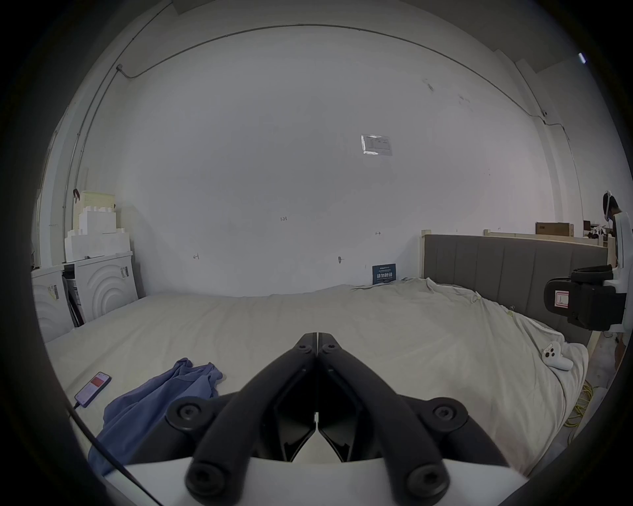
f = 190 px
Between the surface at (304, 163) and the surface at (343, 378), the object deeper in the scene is the surface at (304, 163).
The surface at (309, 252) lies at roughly 117.8 centimeters from the camera.
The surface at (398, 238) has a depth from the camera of 121.2 centimeters.
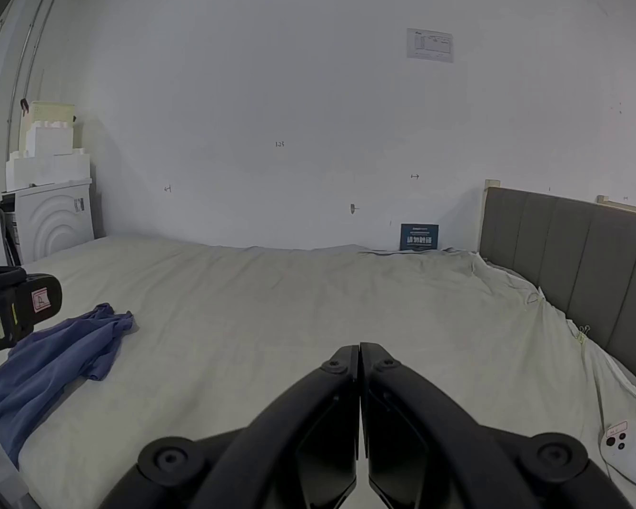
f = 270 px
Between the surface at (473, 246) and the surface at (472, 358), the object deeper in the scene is the surface at (473, 246).
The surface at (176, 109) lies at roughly 117.3 centimeters from the camera.
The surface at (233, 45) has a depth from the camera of 103.6 centimeters.
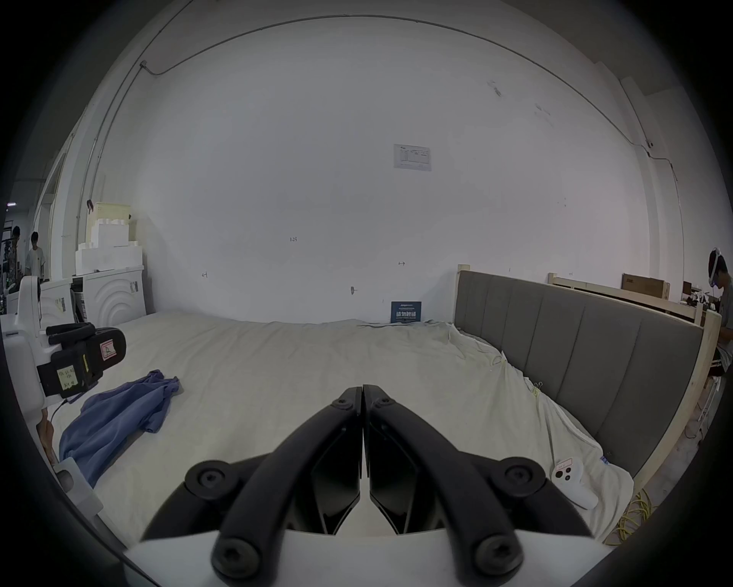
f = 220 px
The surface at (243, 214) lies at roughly 111.4 centimeters from the camera.
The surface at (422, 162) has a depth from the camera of 109.5 centimeters.
